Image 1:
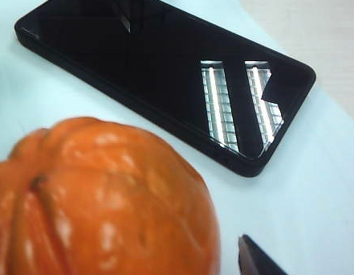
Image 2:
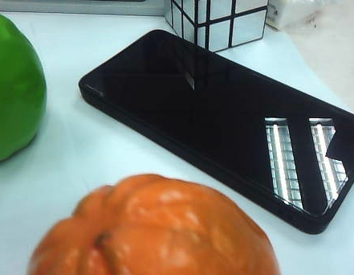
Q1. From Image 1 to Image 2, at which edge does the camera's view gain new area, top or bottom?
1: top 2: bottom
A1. 1

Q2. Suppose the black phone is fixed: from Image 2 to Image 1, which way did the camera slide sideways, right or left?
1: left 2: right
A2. 2

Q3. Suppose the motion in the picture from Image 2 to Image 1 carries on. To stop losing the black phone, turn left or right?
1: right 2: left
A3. 2

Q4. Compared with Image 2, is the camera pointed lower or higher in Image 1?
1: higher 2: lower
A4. 2

